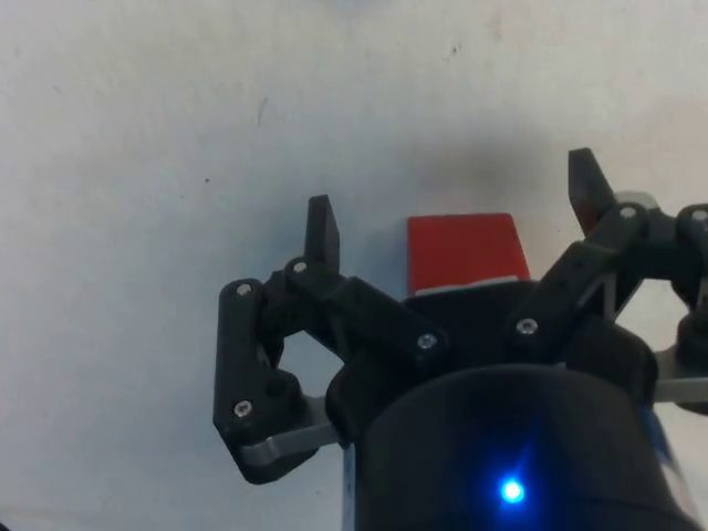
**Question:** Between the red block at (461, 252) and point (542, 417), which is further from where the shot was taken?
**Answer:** red block at (461, 252)

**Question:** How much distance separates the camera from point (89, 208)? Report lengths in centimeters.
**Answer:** 31.0

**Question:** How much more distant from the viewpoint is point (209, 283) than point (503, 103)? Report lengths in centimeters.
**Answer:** 6.4

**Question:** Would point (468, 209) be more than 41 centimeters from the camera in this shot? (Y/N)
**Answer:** N

